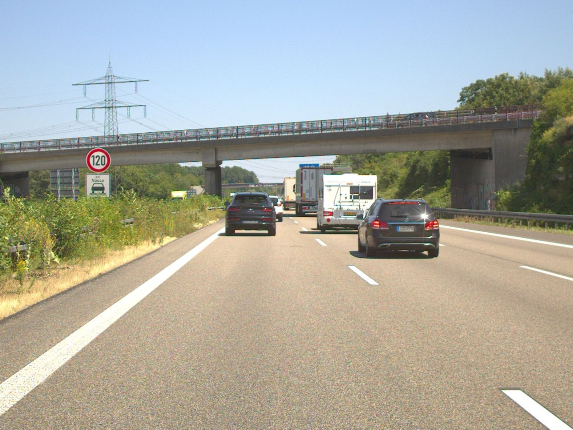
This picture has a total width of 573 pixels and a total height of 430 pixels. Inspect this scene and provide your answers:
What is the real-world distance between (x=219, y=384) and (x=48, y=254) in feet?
51.1

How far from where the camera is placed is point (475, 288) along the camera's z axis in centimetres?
2087

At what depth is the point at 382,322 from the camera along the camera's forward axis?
49.4 feet

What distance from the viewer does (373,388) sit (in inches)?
391

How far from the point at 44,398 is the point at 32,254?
46.3ft

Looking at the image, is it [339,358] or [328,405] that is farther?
[339,358]

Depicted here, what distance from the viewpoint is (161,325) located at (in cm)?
1463

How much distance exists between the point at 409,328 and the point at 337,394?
16.8 feet

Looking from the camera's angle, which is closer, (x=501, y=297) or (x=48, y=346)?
(x=48, y=346)

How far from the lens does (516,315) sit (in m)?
16.1

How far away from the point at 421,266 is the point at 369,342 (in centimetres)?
1411

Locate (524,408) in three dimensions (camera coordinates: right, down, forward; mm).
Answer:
(1722, 1393, 9040)

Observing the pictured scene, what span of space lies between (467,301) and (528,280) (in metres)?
5.01

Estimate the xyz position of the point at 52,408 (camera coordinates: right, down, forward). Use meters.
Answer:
(-1.69, 1.39, 8.98)

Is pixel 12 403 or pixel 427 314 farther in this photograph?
pixel 427 314

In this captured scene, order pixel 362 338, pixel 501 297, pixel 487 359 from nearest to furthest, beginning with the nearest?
pixel 487 359 < pixel 362 338 < pixel 501 297

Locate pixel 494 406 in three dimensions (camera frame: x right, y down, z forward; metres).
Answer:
(1.52, 1.39, 9.11)

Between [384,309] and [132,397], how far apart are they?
7848 mm

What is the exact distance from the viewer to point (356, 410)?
8.93 m

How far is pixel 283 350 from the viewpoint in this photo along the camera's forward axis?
12393 mm

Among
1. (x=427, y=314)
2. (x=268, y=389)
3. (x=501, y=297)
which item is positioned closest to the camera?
(x=268, y=389)

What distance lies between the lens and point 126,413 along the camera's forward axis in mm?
8756

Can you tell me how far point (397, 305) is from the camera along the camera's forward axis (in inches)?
689
